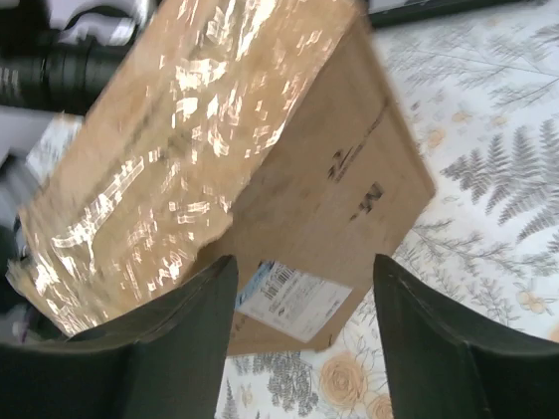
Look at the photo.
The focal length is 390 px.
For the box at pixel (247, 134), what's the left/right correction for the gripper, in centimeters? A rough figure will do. 2 centimeters to the left
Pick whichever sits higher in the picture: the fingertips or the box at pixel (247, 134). The box at pixel (247, 134)
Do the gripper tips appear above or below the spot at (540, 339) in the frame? Above
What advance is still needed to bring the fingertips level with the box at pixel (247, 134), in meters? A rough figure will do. Roughly 0.03 meters
